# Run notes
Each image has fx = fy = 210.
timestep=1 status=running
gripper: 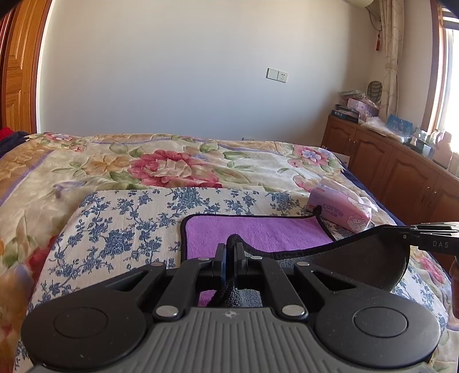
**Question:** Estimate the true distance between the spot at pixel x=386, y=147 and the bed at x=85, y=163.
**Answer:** My estimate is 161.5 cm.

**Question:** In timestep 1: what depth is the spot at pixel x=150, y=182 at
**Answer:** About 52.0 cm from the camera.

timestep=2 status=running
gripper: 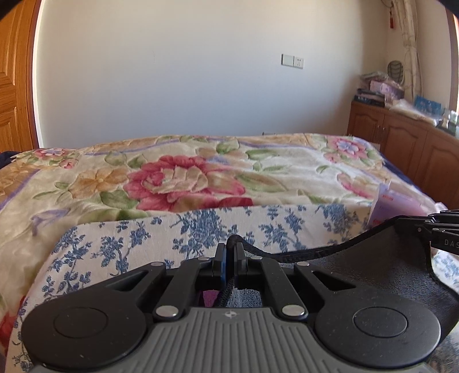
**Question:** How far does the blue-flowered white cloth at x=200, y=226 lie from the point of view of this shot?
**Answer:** 29.9 cm.

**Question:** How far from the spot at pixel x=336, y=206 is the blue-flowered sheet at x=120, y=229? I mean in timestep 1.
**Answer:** I get 43.9 cm.

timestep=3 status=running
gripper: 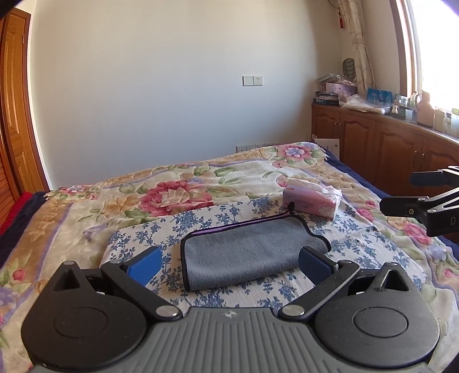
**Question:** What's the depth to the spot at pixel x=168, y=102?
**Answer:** The spot at pixel x=168, y=102 sits about 148.9 cm away.

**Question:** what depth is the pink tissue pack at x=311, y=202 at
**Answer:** 54.3 cm from the camera.

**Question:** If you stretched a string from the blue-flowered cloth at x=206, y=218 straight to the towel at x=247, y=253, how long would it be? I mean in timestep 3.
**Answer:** roughly 19.0 cm

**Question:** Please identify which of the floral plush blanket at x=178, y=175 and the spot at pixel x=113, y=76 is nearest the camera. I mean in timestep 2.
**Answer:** The floral plush blanket at x=178, y=175, I think.

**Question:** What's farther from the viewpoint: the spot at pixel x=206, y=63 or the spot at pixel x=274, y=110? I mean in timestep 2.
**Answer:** The spot at pixel x=274, y=110, I'd say.

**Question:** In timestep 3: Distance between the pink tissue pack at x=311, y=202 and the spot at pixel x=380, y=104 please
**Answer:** Approximately 132.0 cm.

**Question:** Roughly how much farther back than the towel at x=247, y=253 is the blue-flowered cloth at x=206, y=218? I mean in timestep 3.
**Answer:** I'd say 15.0 cm.

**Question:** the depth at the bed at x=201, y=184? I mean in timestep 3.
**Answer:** The bed at x=201, y=184 sits about 83.6 cm away.

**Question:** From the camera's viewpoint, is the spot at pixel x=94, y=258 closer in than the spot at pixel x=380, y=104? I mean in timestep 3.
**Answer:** Yep.

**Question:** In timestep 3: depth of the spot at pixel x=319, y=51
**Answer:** About 155.0 cm.

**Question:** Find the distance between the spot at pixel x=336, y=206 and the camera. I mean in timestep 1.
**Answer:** 44.0 cm, roughly.

